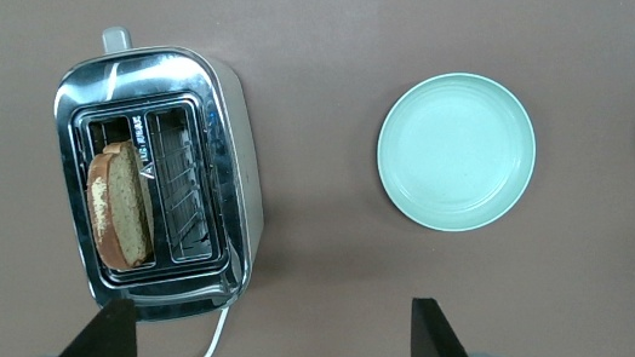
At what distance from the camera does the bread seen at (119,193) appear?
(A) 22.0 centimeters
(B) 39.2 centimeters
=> B
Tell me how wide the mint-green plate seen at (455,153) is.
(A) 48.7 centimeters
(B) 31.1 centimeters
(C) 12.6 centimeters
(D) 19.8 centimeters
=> D
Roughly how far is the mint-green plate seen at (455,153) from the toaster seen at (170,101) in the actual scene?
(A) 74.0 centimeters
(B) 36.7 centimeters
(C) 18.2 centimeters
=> B
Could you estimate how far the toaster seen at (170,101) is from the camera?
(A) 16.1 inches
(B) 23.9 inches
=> A
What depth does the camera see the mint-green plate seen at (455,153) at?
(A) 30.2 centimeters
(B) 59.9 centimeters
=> B
